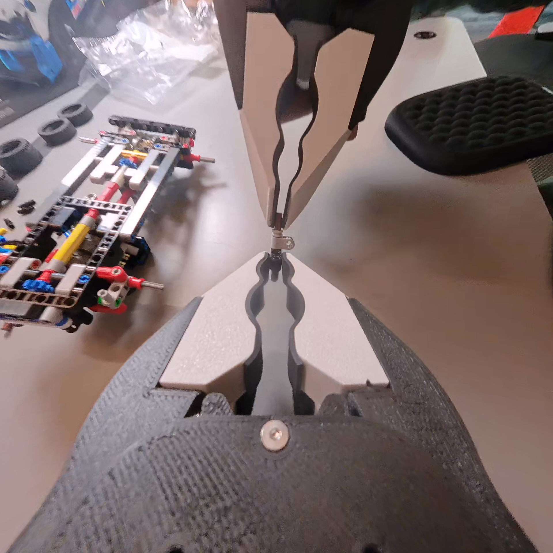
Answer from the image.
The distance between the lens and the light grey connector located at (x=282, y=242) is 0.146 meters.
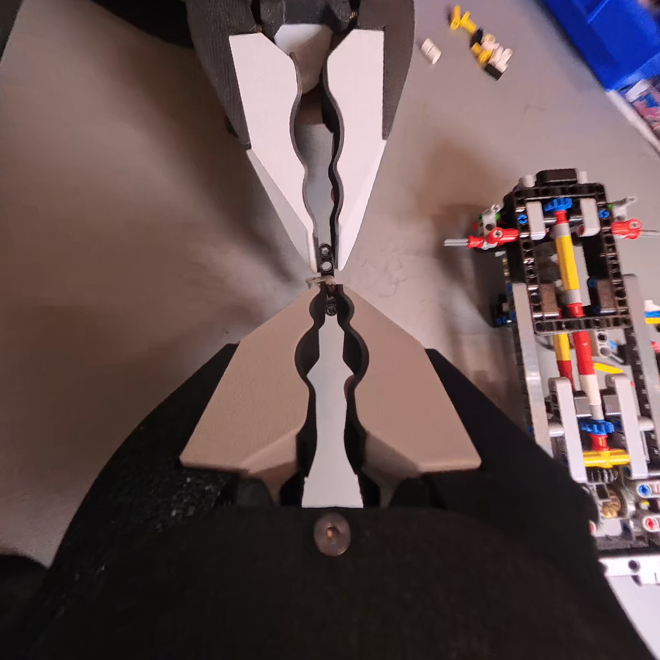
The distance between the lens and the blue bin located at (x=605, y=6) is 0.247 meters.
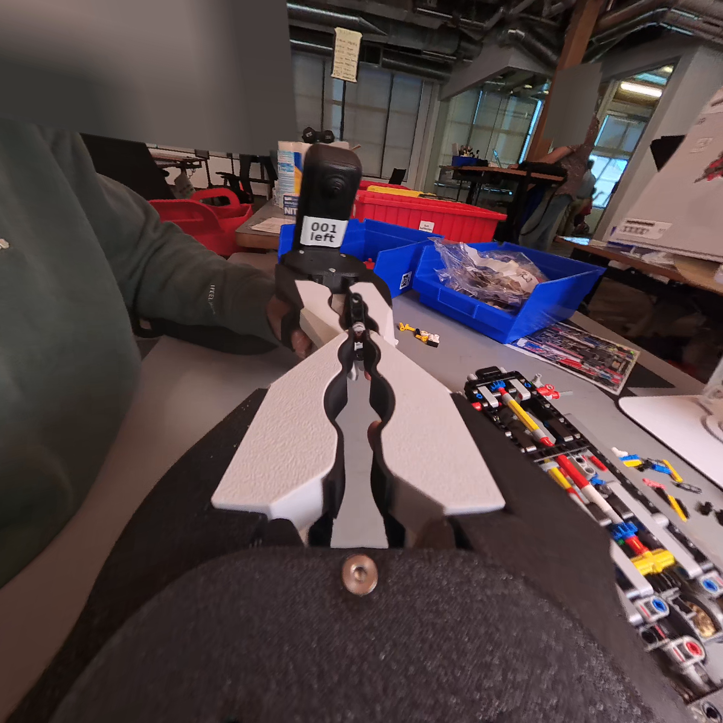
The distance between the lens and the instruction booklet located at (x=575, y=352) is 0.485 meters.
